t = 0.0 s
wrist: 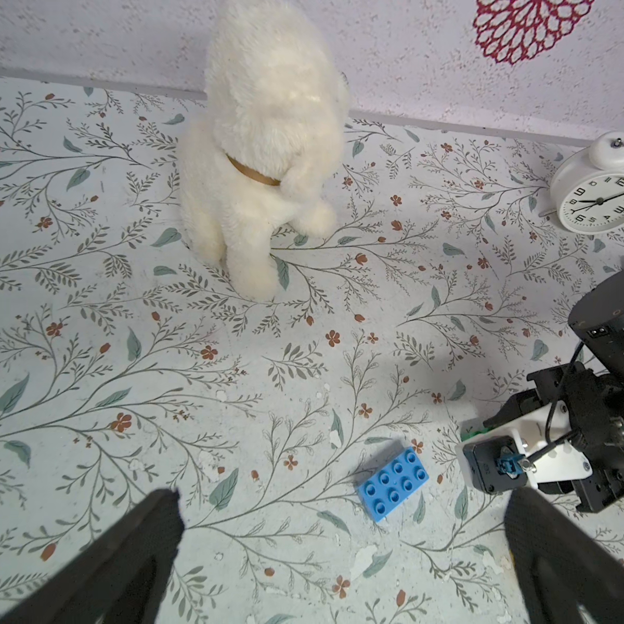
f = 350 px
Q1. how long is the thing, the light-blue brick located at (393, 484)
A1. around 2.5 inches

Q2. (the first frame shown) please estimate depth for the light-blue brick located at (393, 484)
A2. around 12.4 inches

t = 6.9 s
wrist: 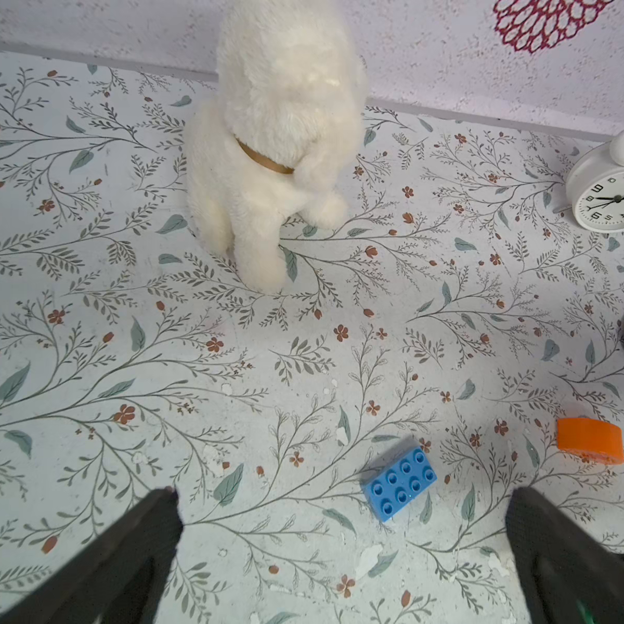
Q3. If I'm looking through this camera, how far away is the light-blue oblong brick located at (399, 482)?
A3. around 12.4 inches

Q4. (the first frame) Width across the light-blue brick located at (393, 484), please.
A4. around 1.3 inches

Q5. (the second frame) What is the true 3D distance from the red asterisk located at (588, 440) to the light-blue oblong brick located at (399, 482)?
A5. around 8.3 inches

